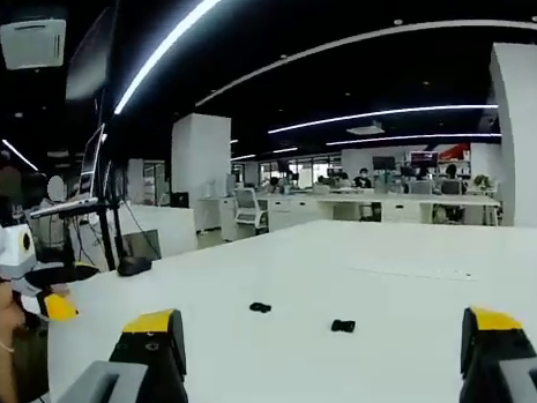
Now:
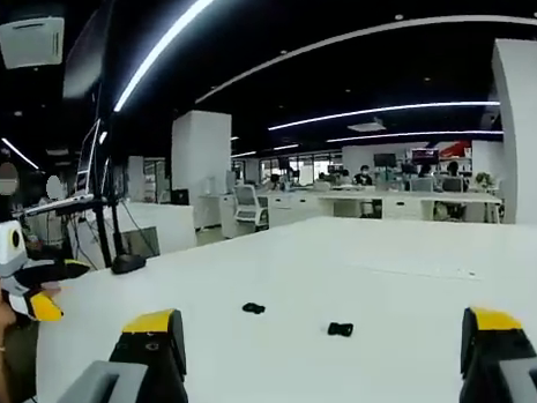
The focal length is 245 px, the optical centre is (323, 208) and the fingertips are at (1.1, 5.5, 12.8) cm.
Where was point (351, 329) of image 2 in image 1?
[354, 326]
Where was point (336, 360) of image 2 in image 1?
[338, 359]
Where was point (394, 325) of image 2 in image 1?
[394, 323]
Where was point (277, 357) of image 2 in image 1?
[283, 353]
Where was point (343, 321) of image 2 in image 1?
[346, 319]
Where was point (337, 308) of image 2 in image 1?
[339, 307]
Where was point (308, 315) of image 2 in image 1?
[311, 316]
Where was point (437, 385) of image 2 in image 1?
[436, 384]
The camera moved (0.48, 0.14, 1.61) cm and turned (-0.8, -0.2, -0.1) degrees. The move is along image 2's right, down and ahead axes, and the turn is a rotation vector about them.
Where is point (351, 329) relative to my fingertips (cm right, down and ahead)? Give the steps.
Match in image 1: (354, 326)
Lens distortion: too large to triangulate
Depth by eye ≈ 26.8 cm
Right of the camera ≈ 3.4 cm
Down from the camera ≈ 14.6 cm
Offset = (right, down, depth) − fingertips = (3.4, 14.6, 26.8) − (1.1, 5.5, 12.8) = (2.3, 9.1, 14.0) cm
Between the fingers? no
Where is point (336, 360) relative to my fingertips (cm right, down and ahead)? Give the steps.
Match in image 1: (338, 359)
Lens distortion: too large to triangulate
Depth by eye ≈ 21.5 cm
Right of the camera ≈ 1.3 cm
Down from the camera ≈ 15.6 cm
Offset = (right, down, depth) − fingertips = (1.3, 15.6, 21.5) − (1.1, 5.5, 12.8) = (0.2, 10.1, 8.7) cm
Between the fingers? no
